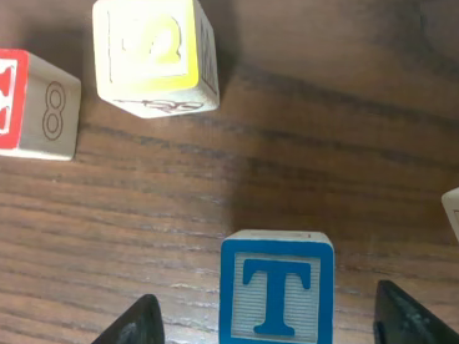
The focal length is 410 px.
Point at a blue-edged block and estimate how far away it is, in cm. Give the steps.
Location: (278, 263)
Opposite edges: (221, 291), (333, 295)
Size in pixels = √((333 - 221)² + (295 - 291)²) = 112 px
Actual size ≈ 2.9 cm
Distance from the camera = focal length · actual size / size in pixels = 410 · 2.9 / 112 = 10.6 cm
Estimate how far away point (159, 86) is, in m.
0.115
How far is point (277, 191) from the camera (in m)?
0.138
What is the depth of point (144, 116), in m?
0.142
